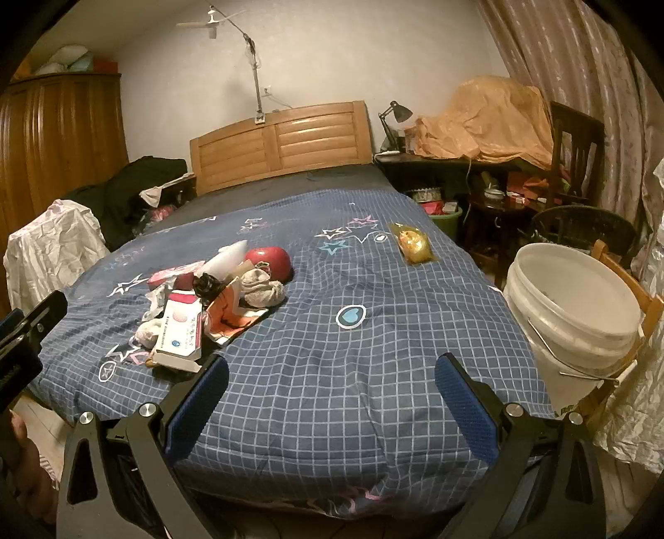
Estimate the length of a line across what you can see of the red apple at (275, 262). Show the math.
Real span ≈ 7.3 cm
Opposite edges: (255, 247), (290, 273)
Span in the image = √((290 − 255)² + (273 − 247)²) = 44 px
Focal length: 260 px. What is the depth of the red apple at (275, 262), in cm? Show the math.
Distance = focal length × real span ÷ span in the image = 260 × 7.3 ÷ 44 = 43.1 cm
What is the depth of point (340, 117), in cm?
166.5
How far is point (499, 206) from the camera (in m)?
0.915
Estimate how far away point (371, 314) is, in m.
0.295
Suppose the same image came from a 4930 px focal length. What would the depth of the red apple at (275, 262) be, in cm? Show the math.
Distance = focal length × real span ÷ span in the image = 4930 × 7.3 ÷ 44 = 817.9 cm
